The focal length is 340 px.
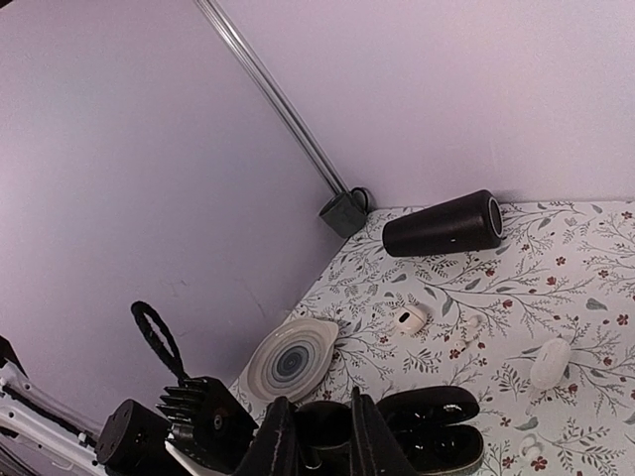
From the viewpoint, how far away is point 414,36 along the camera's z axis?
0.47 m

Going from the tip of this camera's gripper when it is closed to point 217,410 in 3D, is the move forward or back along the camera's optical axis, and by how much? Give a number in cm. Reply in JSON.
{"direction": "forward", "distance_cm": 4.4}

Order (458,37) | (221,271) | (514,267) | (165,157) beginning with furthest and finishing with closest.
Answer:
(221,271)
(165,157)
(514,267)
(458,37)

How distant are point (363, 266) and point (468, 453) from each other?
0.59 metres

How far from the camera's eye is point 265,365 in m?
0.62

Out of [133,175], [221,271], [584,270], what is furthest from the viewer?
[221,271]

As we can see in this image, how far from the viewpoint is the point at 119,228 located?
57.4cm

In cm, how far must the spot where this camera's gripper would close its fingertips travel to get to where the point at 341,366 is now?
46.3

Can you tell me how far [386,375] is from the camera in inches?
18.18

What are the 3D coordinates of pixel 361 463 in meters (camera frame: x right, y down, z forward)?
(0.009, 0.047, 0.059)

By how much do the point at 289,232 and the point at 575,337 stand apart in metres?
0.64

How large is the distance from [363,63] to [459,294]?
0.44m

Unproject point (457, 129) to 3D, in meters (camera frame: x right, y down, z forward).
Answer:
(0.246, -0.188, 0.546)

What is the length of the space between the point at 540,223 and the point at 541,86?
0.23 meters

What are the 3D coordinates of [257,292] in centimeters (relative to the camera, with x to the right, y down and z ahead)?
(-14.0, 12.9, 76.1)

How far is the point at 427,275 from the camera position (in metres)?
0.57

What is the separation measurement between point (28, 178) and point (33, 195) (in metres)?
0.03

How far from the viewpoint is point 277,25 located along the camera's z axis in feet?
1.99

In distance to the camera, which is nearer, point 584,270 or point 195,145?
point 584,270

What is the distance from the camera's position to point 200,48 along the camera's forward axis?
0.65m

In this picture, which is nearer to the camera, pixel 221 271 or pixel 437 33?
pixel 437 33

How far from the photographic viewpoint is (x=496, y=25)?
14.50 inches

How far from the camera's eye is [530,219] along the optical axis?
20.11 inches

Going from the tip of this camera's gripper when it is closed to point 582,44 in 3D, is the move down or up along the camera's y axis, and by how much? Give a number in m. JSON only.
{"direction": "up", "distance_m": 0.306}

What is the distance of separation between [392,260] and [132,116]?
1.963ft

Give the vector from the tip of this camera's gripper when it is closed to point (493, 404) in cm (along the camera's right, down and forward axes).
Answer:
(20.7, 14.8, 23.8)

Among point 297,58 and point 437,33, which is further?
point 297,58
